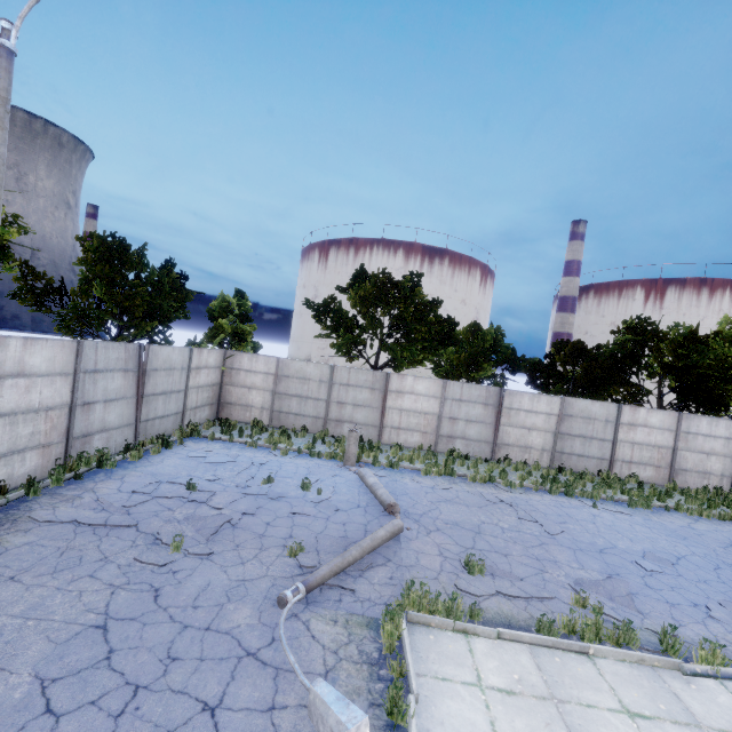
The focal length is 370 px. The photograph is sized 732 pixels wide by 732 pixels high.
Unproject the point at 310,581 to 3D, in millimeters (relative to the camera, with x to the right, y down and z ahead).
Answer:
(-990, 3850, 6535)

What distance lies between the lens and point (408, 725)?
4.36 m

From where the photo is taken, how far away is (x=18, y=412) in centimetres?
873

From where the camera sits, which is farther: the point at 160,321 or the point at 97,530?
the point at 160,321

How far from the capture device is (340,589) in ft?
22.4

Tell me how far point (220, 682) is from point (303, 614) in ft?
5.30

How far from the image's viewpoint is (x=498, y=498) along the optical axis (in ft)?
42.7

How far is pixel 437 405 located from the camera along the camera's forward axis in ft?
61.5

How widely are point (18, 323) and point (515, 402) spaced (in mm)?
92566

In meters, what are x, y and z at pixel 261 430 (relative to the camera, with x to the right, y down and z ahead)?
(-5.07, 3.13, 17.72)

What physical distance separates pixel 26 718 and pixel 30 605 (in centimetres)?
205

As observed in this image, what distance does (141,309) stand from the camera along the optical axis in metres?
16.6

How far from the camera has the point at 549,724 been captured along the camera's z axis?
4703 mm

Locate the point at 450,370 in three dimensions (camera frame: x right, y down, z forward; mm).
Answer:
(5774, 275, 25141)

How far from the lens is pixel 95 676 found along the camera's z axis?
4.52 m

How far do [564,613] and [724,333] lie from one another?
27445 mm

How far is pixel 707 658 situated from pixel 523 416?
12721 millimetres

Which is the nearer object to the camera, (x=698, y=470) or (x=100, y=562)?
(x=100, y=562)

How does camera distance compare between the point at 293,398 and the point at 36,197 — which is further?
the point at 36,197

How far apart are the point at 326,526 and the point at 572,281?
82460 millimetres

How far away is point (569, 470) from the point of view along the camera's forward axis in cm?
1772

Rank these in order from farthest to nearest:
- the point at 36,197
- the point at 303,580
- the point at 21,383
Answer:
the point at 36,197
the point at 21,383
the point at 303,580

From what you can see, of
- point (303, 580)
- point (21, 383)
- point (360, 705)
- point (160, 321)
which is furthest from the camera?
point (160, 321)
